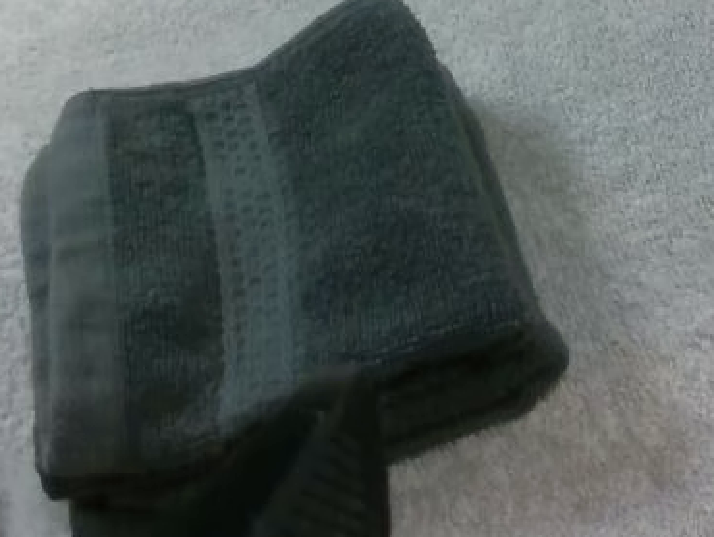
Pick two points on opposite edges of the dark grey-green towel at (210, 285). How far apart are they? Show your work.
True span ~ 13.9 cm
Opposite edges: (34, 348), (496, 185)
Apparent span = sqrt((496 - 34)**2 + (348 - 185)**2) = 490 px
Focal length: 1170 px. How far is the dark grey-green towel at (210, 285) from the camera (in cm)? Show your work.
Distance from the camera = focal length * true span / apparent span = 1170 * 13.9 / 490 = 33.2 cm
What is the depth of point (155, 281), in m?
0.336
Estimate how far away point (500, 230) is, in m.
0.346
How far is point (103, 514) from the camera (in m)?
0.323
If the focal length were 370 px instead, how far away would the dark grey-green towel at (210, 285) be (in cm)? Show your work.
Distance from the camera = focal length * true span / apparent span = 370 * 13.9 / 490 = 10.5 cm
